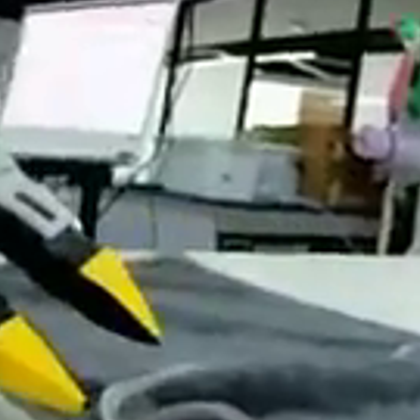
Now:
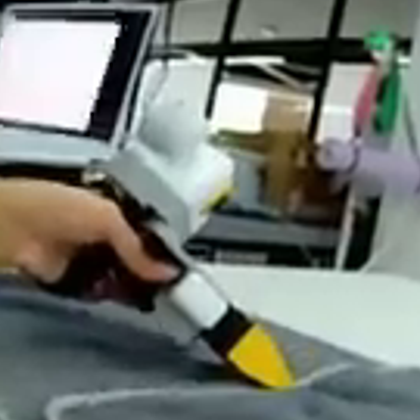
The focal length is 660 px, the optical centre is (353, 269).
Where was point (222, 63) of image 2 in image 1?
[253, 61]
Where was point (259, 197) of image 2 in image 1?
[298, 190]
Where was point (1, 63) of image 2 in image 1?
[24, 69]
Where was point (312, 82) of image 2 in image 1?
[345, 75]
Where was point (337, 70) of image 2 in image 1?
[369, 60]
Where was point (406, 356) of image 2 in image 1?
out of view
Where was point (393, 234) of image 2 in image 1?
out of view
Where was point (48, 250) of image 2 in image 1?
moved
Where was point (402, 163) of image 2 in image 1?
out of view
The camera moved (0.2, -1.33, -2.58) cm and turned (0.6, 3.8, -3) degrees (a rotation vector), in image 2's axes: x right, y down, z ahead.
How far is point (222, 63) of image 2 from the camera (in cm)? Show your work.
Match in image 1: (253, 61)
Lens distortion: too large to triangulate
Depth ≈ 496.4 cm
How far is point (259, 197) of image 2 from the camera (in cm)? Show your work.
Match in image 1: (298, 190)
Lens distortion: small
With the camera's turn undone = (298, 190) rotated by (-0.6, -3.8, 3) degrees = (258, 192)
Parallax in y = 192 - 197 = -5 px, too small to triangulate
Depth ≈ 314.6 cm
